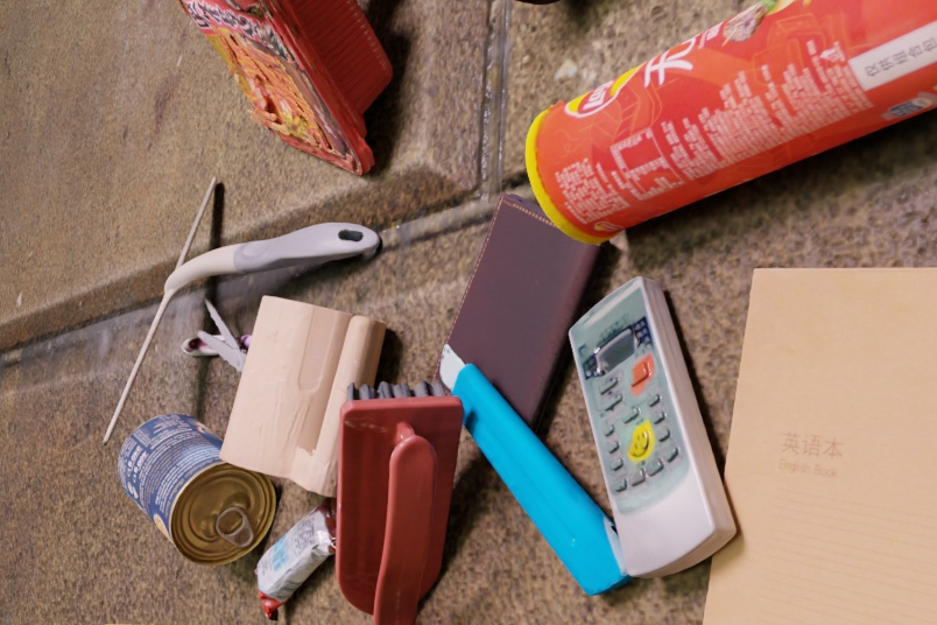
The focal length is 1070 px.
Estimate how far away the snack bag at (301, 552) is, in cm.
68.9
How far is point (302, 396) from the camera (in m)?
0.61
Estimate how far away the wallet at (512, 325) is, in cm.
58.5
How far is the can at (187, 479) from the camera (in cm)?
76.0
